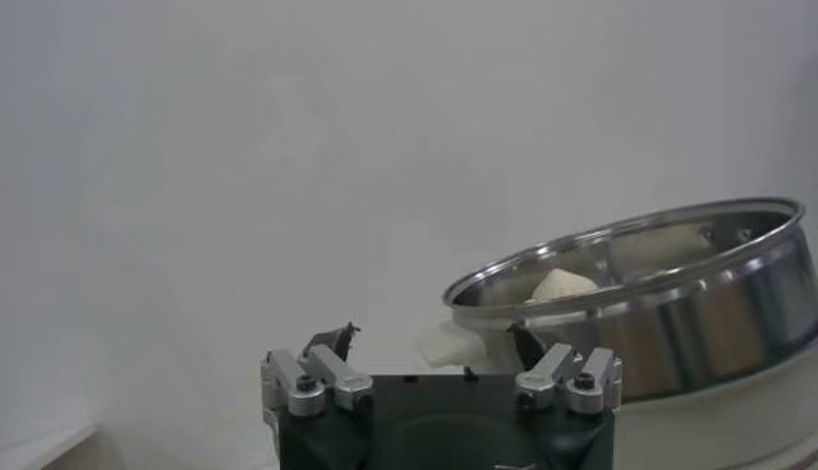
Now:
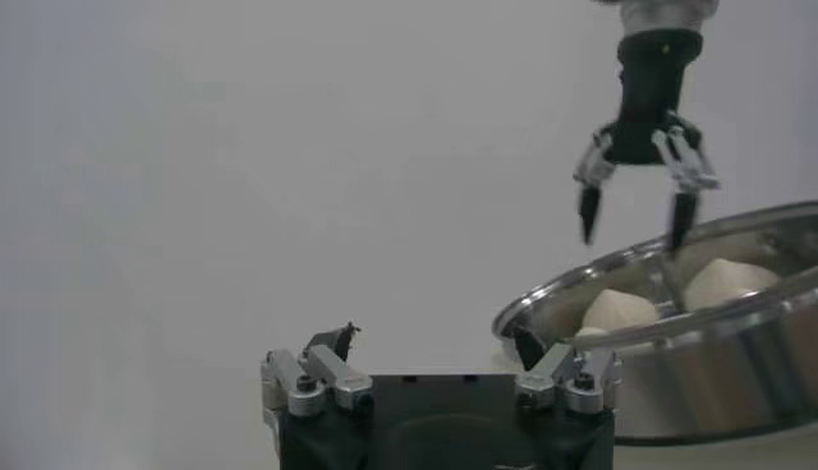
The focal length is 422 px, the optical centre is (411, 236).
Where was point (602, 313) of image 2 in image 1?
[550, 289]
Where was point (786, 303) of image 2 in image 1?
[702, 281]
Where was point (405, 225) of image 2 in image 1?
[371, 195]
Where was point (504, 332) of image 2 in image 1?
[455, 301]
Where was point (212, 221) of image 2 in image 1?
[174, 175]
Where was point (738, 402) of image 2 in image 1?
[652, 368]
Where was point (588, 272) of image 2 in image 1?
[541, 252]
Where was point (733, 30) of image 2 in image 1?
[700, 34]
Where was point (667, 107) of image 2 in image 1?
moved
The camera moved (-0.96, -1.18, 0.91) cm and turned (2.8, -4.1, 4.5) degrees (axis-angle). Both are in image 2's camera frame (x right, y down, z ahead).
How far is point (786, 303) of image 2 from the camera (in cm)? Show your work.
Same point in image 1: (702, 281)
Lens distortion: small
Without the rotation = (702, 281) rotated by (-2.8, 4.1, -4.5) degrees = (754, 279)
Shift in x = 754 - 786 = -32 px
Pixels from centre = 754 - 411 = 343 px
Depth = (focal length * move right - pixels from centre * move ahead) / shift = (422 * (-0.96) - 343 * 0.91) / (-32) = (-405.12 - 312.13) / (-32) = -717.25 / (-32) = 22.4 cm
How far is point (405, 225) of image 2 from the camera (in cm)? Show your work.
Same point in image 1: (371, 195)
Lens distortion: small
Without the rotation = (371, 195) rotated by (-2.8, 4.1, -4.5) degrees = (399, 218)
Shift in y = 218 - 225 = -7 px, too small to triangulate
Estimated depth ≈ 67.9 cm
